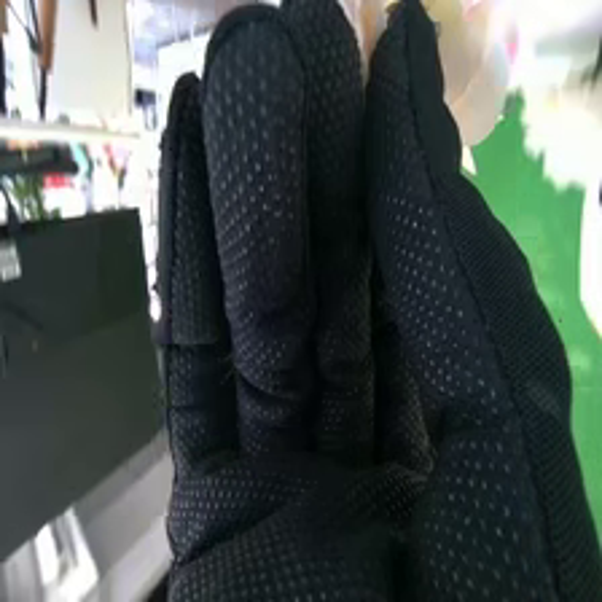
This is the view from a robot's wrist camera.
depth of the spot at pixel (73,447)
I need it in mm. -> 679 millimetres
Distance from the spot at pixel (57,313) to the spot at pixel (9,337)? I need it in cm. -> 7.8 centimetres
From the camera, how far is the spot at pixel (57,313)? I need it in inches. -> 24.8 inches
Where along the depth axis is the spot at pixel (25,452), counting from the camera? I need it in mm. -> 605 millimetres
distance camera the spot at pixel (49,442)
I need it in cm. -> 63.9 centimetres
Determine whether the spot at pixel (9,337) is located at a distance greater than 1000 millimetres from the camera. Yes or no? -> no
